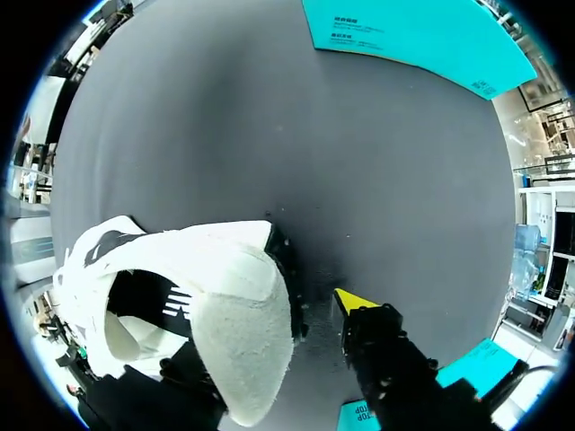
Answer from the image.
Prompt: Tell me if point (349, 134) is nearer to the camera than 260mm.
Response: yes

Prompt: Looking at this photo, what's the depth of point (366, 142)? Give it in mm.
Response: 141

Prompt: What depth would a depth sensor at the camera report for point (312, 157)? Give it in mm.
Response: 140

Prompt: What's the distance to point (386, 294) from the camera position? Give it in mm.
Response: 148

